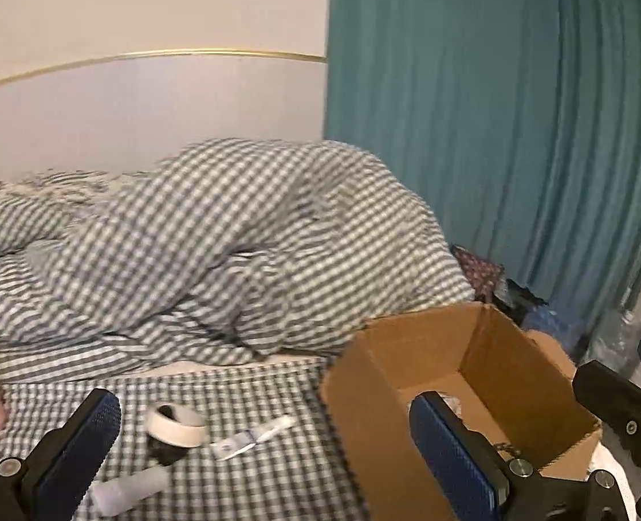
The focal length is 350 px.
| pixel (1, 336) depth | 37.1 cm. |
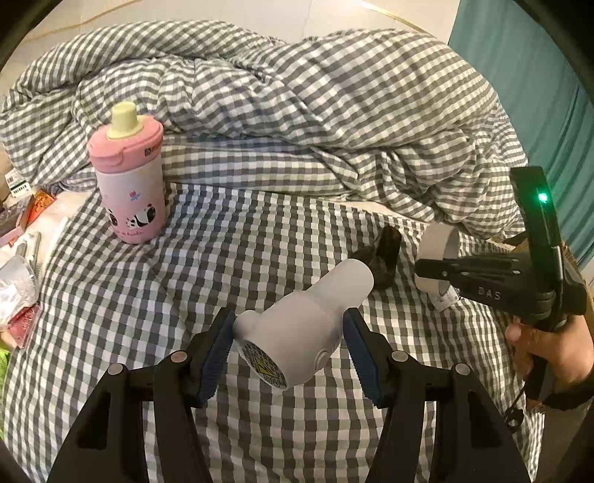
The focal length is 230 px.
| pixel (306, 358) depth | 9.8 cm. |
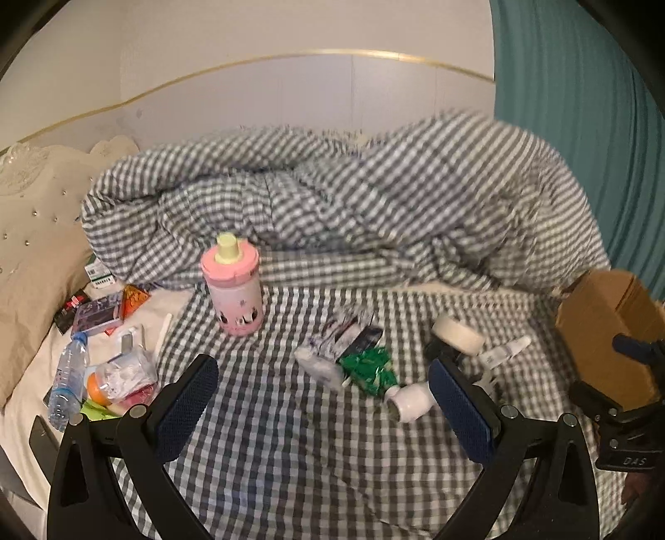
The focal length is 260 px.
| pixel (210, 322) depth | 40.9 cm. |
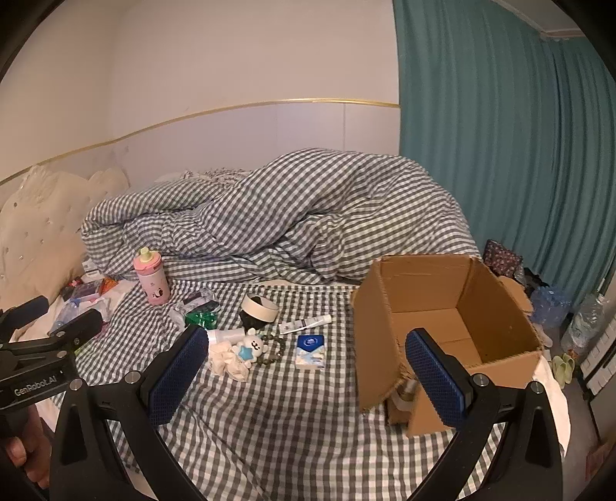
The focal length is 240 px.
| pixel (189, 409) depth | 30.4 cm. |
